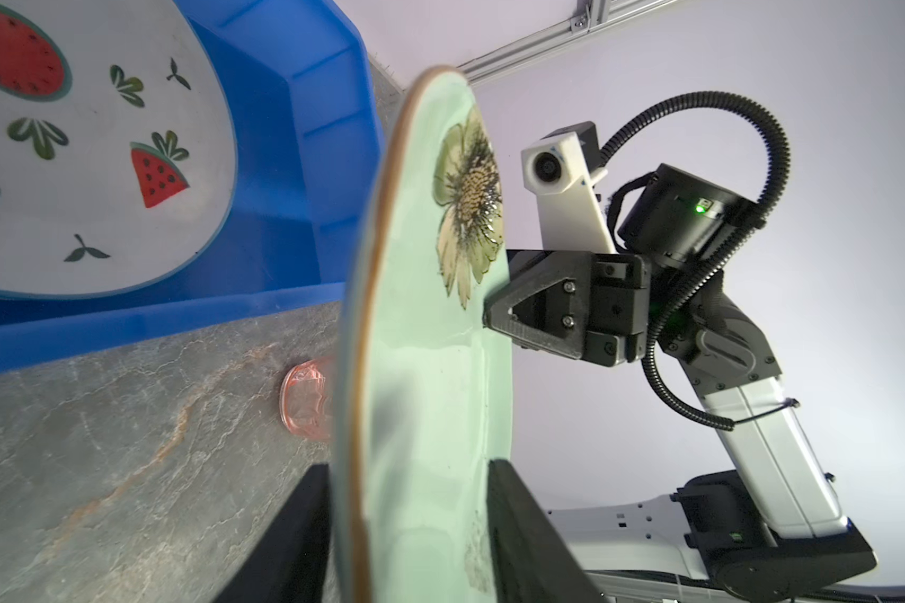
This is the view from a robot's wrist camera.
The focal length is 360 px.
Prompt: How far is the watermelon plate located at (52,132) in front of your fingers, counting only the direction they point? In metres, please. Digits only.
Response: 0.12

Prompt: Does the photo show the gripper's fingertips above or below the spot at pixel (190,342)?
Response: below

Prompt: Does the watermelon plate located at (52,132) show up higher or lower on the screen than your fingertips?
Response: higher

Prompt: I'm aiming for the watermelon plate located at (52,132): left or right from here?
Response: left

